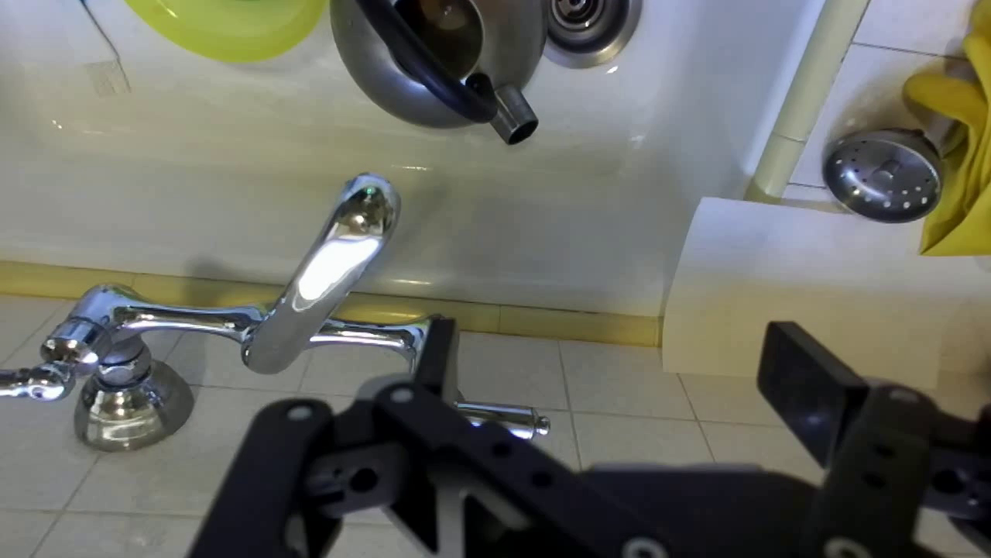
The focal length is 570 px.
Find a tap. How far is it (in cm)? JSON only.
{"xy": [135, 400], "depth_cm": 38.1}
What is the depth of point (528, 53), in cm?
48.0
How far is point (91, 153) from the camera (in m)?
0.59
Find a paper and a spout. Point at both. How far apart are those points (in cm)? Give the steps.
Paper: pixel (814, 268), depth ≈ 50.1 cm
Spout: pixel (352, 239), depth ≈ 25.8 cm
Gap across the image ≈ 34.4 cm
Depth gap = 50.1 - 25.8 = 24.3 cm
Straight-line distance = √(gap across the image² + depth gap²) = √(34.4² + 24.3²) = 42.1 cm
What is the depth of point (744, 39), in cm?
47.3
